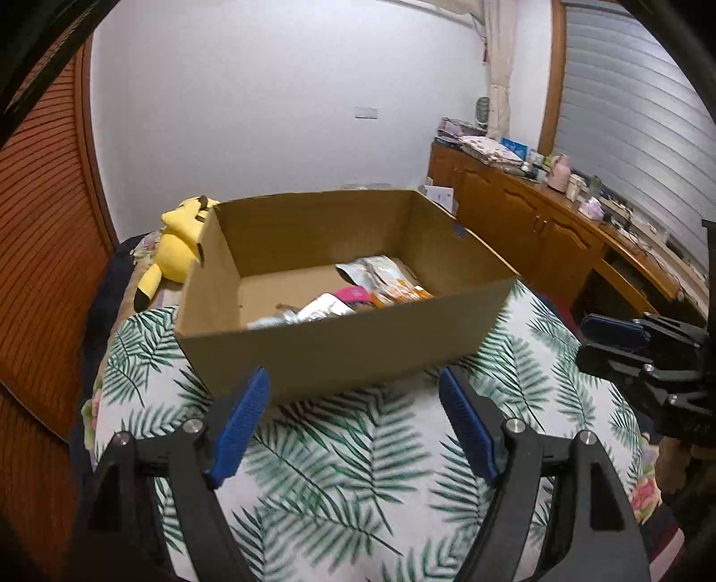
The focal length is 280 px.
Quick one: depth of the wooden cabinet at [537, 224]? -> 1.250 m
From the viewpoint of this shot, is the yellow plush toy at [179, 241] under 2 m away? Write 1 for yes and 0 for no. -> 1
